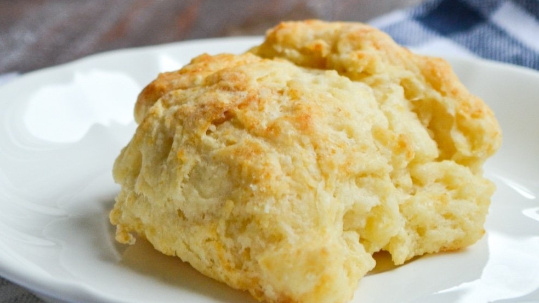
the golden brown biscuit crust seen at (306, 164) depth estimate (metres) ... 0.417
